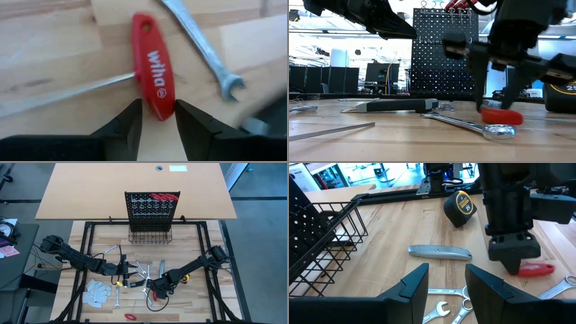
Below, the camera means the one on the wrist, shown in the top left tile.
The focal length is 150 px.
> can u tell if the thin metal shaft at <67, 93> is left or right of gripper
Left.
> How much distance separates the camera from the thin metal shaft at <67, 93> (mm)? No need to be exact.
97 millimeters.
